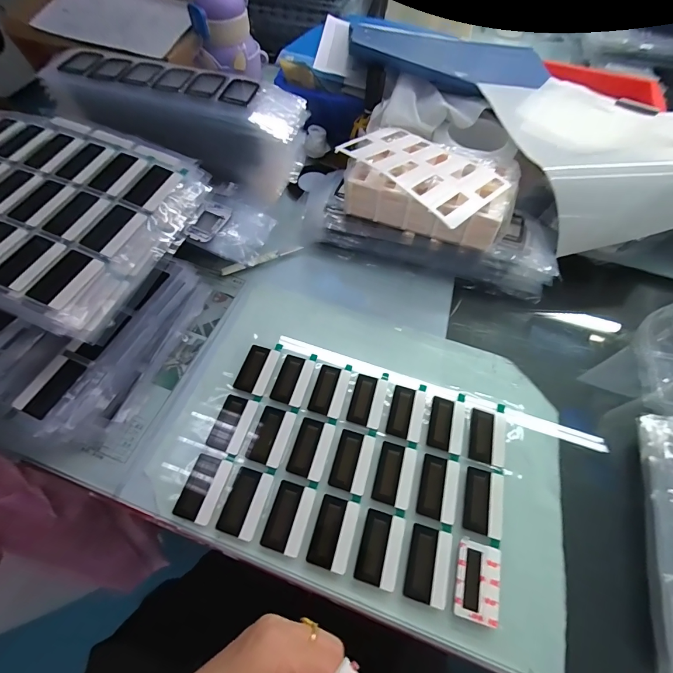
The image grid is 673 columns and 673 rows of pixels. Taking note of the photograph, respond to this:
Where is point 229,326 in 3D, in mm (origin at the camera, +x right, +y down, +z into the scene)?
(-126, -12, 406)

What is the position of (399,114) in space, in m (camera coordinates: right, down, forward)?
(0.083, -0.291, 0.452)

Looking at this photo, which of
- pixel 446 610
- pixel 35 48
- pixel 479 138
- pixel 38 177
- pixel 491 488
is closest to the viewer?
pixel 446 610

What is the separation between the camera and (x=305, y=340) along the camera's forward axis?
15.66 inches

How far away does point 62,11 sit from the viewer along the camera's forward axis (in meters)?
0.724

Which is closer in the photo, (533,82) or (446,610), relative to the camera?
(446,610)

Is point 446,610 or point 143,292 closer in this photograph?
point 446,610

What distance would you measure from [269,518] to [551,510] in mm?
253

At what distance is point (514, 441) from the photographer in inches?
13.46

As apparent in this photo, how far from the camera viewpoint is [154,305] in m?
0.361

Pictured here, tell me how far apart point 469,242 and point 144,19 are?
32.35 inches

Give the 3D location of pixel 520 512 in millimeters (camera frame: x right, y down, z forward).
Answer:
(166, 158, 310)

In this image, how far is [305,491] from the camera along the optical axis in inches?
12.31

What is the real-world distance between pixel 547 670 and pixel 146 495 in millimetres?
352

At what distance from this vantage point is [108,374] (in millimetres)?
328

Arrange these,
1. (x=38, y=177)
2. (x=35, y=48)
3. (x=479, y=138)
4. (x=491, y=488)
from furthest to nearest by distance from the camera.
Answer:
1. (x=35, y=48)
2. (x=479, y=138)
3. (x=38, y=177)
4. (x=491, y=488)

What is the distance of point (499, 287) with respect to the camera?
43.1 cm

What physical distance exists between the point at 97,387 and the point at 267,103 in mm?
362

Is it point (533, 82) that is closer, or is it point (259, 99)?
point (259, 99)

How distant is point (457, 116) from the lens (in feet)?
1.514

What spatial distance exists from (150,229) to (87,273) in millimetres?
70

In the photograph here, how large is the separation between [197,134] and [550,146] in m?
0.422

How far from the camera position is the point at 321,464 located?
1.066 feet
